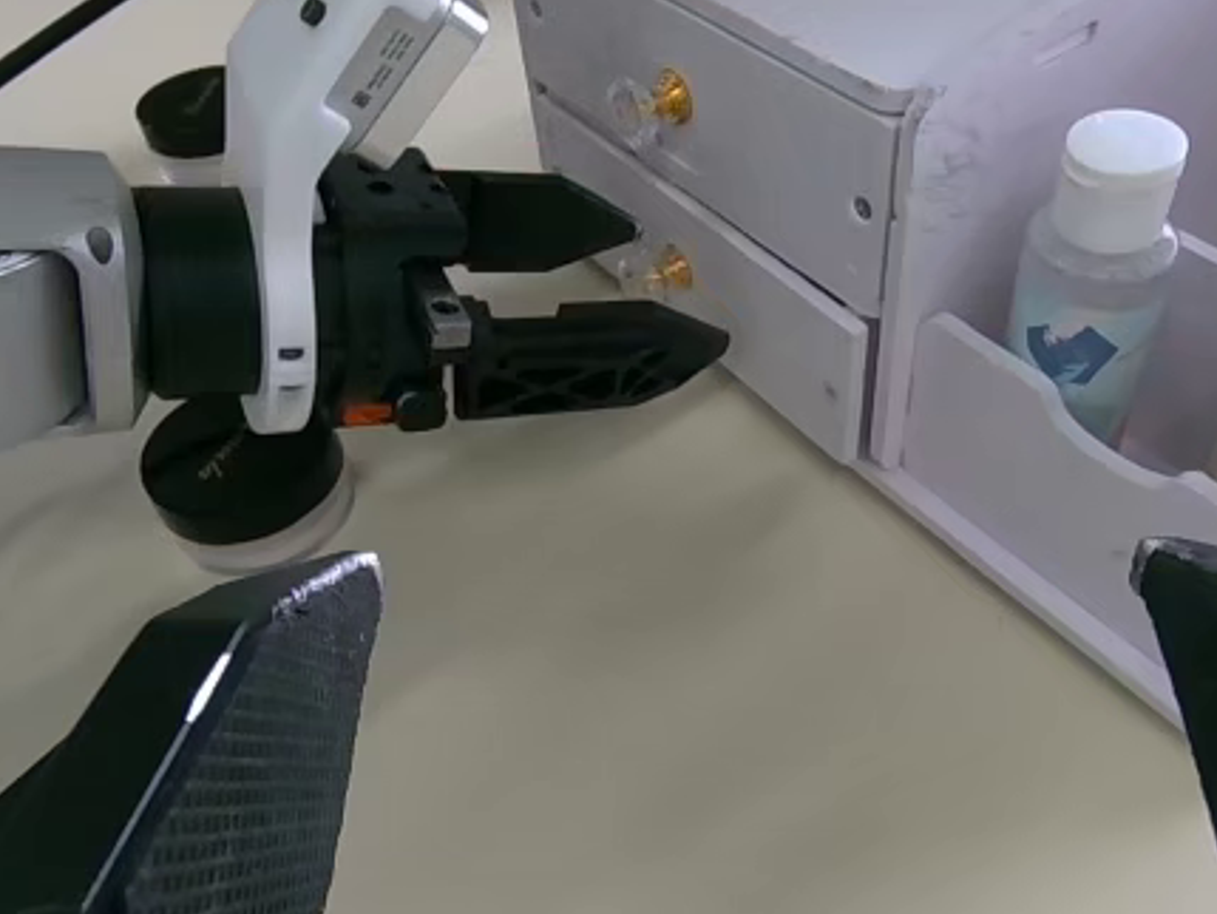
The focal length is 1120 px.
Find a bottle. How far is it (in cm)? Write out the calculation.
Location: (1096, 262)
Edges: (1062, 400), (1135, 110)
Size in the image = √((1135 - 1062)² + (400 - 110)²) = 299 px
True size ≈ 6.1 cm
Depth = focal length × true size / size in the image = 1120 × 6.1 / 299 = 22.8 cm
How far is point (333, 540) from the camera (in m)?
0.312
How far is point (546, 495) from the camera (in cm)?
31.9
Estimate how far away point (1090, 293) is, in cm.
22.4
